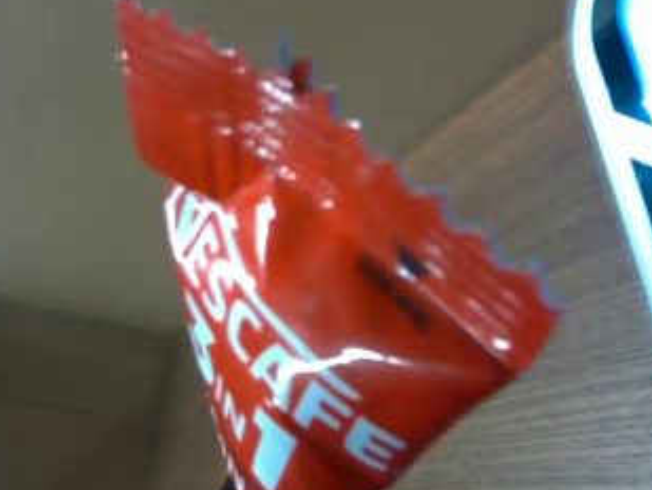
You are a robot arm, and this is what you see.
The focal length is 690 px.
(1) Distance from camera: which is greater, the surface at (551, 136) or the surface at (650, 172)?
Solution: surface at (551, 136)
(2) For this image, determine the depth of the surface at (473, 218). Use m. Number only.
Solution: 0.302
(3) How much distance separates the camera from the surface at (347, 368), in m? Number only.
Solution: 0.066
